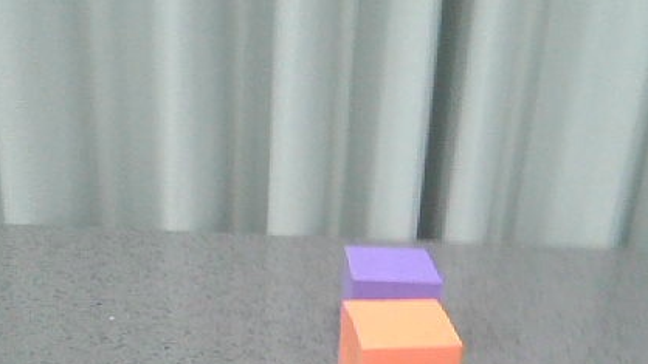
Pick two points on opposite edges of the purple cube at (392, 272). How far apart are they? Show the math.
Real span ≈ 6.3 cm
Edge pixels: (344, 272), (437, 272)
Span in pixels = 437 - 344 = 93 px
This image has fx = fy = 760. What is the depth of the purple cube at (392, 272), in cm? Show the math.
Depth = focal length * real span / span in pixels = 760 * 6.3 / 93 = 51.5 cm
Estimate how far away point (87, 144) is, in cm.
69.2
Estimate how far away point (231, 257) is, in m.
0.655
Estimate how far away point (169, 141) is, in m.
0.674
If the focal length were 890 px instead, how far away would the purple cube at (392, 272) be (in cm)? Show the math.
Depth = focal length * real span / span in pixels = 890 * 6.3 / 93 = 60.3 cm
